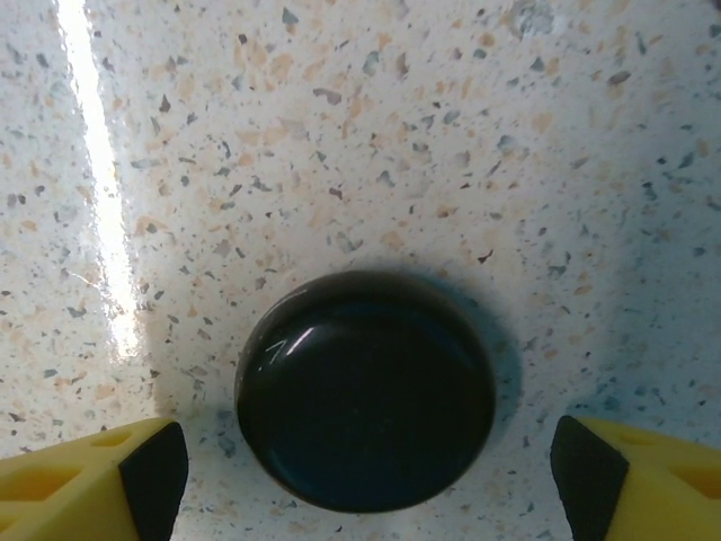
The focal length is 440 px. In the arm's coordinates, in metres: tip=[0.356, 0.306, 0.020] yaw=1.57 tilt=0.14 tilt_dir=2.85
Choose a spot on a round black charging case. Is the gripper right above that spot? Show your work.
Round black charging case: pixel (366, 389)
Spot straight below the gripper: (368, 439)
Offset right in the image ≈ -0.001 m
Offset up in the image ≈ 0.018 m
Image right, in the arm's axes = (cos(yaw), sin(yaw)) = (cos(1.57), sin(1.57)) = (0.001, 1.000)
Image up, in the arm's axes = (-sin(yaw), cos(yaw)) = (-1.000, 0.001)
Move = offset right × image right + offset up × image up = -0.001 × (0.001, 1.000) + 0.018 × (-1.000, 0.001) = (-0.018, -0.001) m
Goal = tip + move = (0.356, 0.306) + (-0.018, -0.001) = (0.338, 0.305) m
Distance to move = √((-0.018)² + (-0.001)²) = 0.018 m
Lined up (within 0.02 m)? 0.018 < 0.02, so yes
